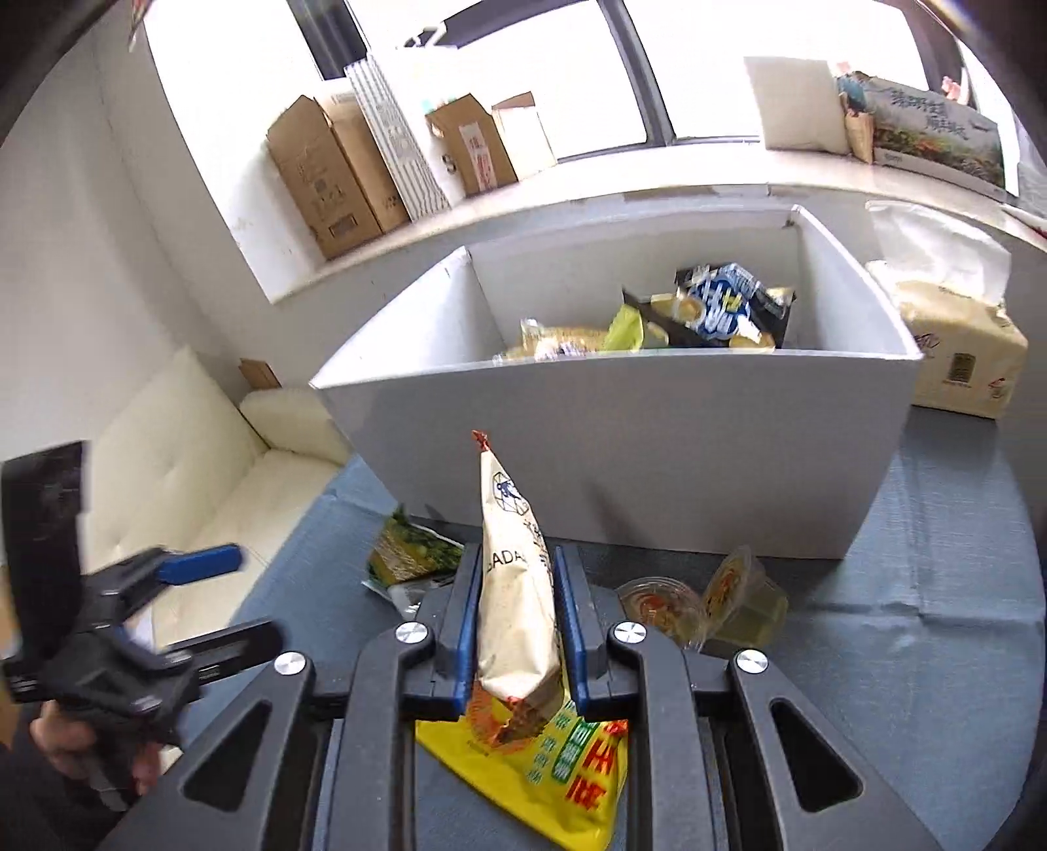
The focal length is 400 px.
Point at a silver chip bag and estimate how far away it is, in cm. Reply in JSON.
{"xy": [517, 648], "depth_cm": 7.9}
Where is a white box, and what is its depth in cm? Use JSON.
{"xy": [707, 450], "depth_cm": 13.8}
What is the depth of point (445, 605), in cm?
8.7
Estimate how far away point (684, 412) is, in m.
0.13
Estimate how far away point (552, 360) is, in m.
0.14
